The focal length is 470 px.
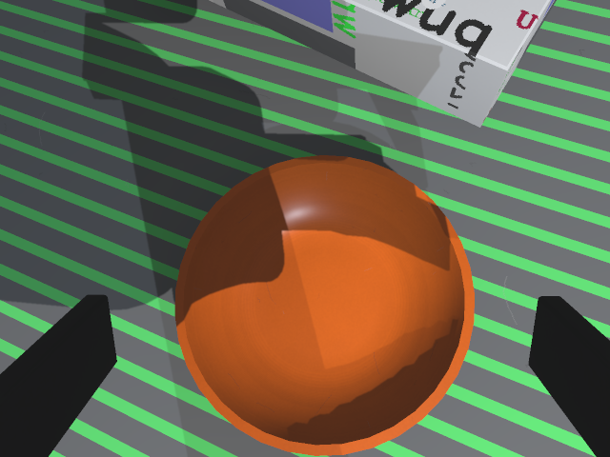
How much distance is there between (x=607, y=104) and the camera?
0.610ft

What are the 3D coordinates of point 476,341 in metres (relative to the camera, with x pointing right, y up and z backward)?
(0.060, -0.040, -0.166)

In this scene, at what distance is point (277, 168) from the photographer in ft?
0.555

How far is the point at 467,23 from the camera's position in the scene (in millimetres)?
159

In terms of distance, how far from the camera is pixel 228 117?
204 millimetres

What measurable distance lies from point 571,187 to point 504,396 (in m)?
0.082

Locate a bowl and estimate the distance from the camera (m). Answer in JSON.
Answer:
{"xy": [324, 305], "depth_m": 0.172}

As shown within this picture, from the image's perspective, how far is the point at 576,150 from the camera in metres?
0.182

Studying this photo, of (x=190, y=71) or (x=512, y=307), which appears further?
(x=190, y=71)

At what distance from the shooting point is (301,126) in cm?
19.9

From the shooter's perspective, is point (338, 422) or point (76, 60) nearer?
point (338, 422)

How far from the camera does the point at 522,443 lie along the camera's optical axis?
0.510ft

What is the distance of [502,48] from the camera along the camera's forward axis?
0.507ft

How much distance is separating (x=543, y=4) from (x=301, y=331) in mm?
139

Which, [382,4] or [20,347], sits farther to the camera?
[20,347]

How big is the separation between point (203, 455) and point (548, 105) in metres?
0.187

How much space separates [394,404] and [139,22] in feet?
0.665

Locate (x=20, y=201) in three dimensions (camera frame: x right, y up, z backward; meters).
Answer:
(-0.123, 0.012, -0.205)
